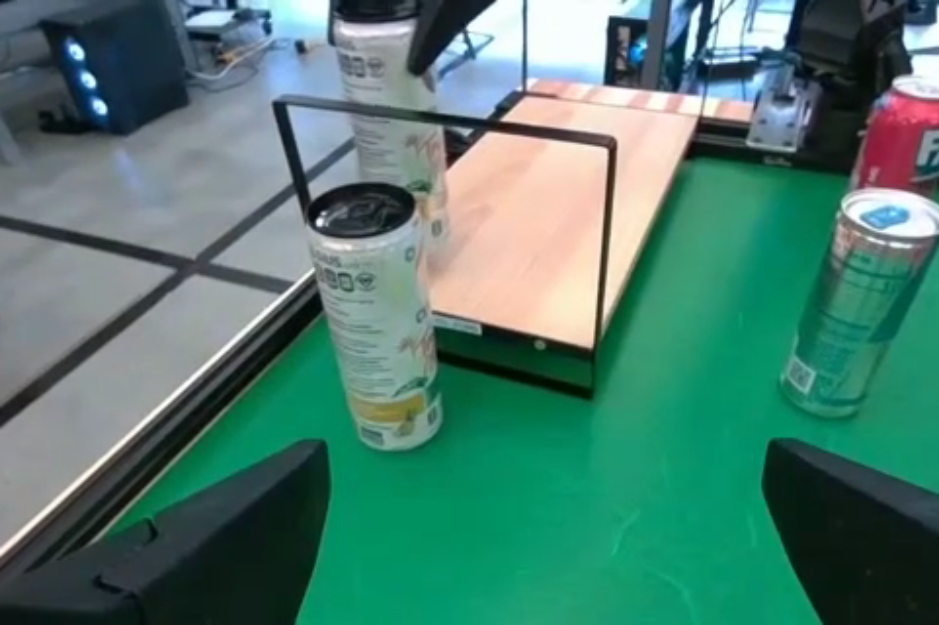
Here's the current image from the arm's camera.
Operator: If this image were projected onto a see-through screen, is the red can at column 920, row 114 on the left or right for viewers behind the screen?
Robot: left
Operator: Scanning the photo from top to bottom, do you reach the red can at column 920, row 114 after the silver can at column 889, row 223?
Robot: no
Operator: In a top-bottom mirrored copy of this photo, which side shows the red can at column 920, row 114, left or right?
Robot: right
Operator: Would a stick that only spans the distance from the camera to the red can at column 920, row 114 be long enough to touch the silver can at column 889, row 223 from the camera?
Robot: yes
